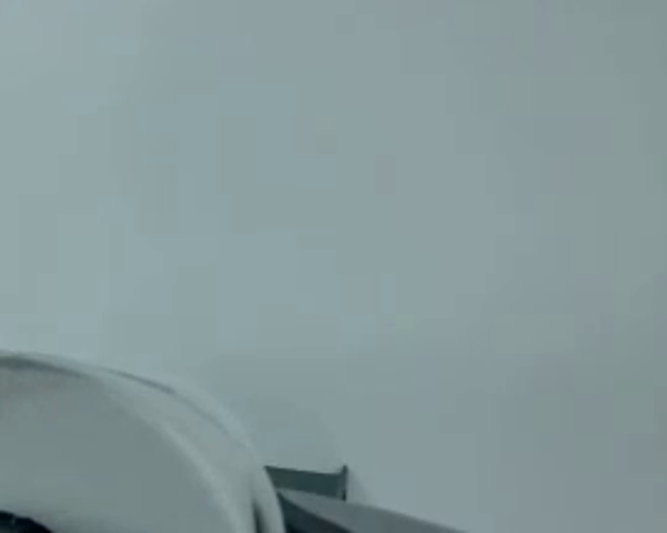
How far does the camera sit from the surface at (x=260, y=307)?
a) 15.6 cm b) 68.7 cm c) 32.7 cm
c)
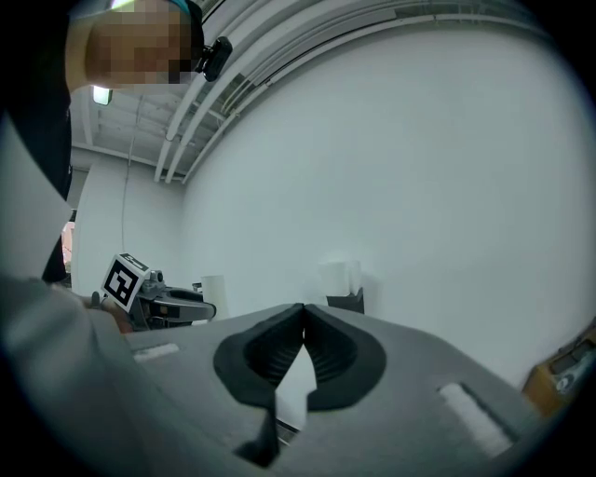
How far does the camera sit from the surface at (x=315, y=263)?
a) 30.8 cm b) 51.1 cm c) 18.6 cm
b)
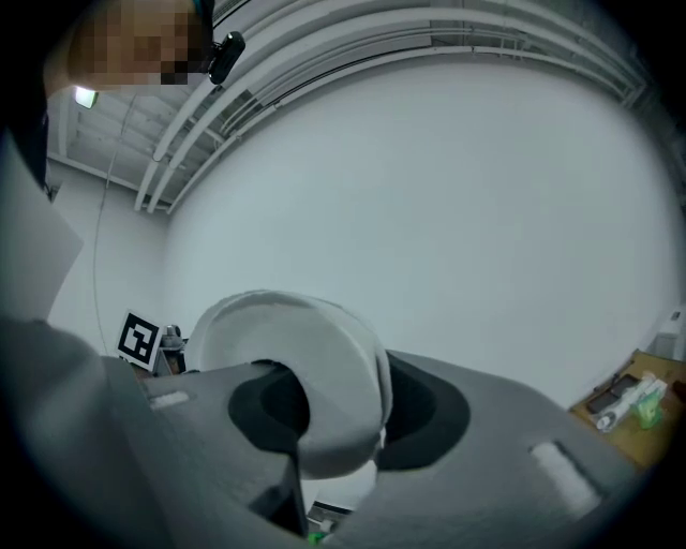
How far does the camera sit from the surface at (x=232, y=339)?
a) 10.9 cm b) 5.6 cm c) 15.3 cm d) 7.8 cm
d)
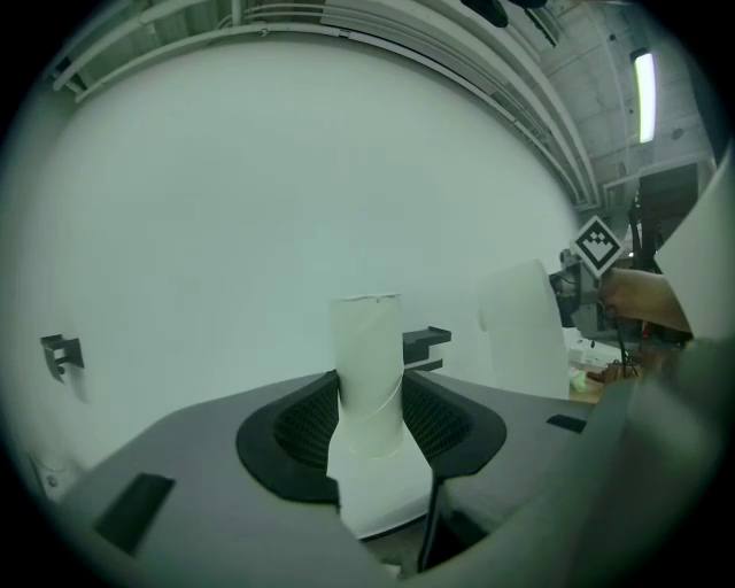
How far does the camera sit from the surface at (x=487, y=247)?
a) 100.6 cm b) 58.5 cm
b)
